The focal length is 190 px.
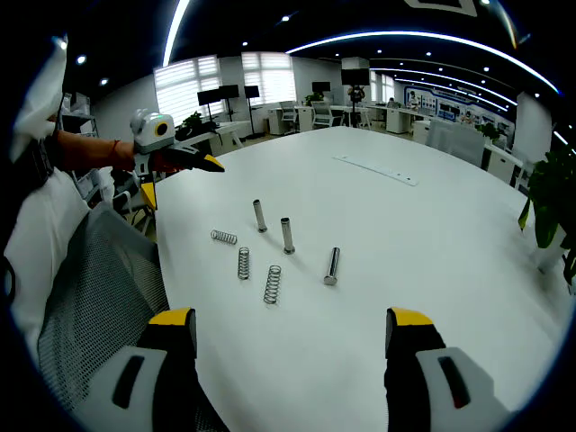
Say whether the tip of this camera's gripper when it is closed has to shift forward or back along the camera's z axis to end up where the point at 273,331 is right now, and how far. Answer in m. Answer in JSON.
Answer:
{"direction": "forward", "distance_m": 0.061}

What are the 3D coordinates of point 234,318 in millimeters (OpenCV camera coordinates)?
(-69, 115, 203)

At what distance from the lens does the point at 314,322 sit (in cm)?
19.2

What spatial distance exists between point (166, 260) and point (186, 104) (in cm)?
461.7

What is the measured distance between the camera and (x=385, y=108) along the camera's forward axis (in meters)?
4.178

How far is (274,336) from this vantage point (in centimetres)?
18.2

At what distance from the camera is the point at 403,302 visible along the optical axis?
0.627 feet

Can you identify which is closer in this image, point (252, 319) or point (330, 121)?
point (252, 319)

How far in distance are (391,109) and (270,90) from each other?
3386 mm

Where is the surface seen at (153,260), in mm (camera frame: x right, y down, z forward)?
(-292, 79, 319)

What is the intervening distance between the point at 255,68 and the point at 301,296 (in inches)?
214.36

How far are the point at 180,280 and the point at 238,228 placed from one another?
0.478 feet

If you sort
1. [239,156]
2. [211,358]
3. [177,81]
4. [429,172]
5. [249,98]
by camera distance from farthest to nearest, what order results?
[249,98] → [177,81] → [239,156] → [429,172] → [211,358]

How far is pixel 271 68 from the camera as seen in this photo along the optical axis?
3.890m

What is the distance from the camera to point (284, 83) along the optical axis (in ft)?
14.126

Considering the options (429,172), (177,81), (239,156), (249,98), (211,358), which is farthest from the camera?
(249,98)

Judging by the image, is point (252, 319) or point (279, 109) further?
point (279, 109)

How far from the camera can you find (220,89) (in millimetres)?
3346

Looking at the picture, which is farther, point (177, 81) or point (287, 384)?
point (177, 81)

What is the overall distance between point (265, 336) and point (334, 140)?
0.851m

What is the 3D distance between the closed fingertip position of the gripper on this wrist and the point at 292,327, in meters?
0.085

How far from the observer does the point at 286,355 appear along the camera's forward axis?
16.2 cm

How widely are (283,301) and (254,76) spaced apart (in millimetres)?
5362

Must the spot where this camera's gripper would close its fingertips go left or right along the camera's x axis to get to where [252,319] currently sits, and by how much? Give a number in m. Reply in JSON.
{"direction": "left", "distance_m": 0.050}

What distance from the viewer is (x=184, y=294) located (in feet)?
0.756

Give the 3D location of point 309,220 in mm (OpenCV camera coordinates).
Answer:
(32, -6, 346)

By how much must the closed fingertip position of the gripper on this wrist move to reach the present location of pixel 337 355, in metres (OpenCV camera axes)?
(0.043, 0.074, 0.031)
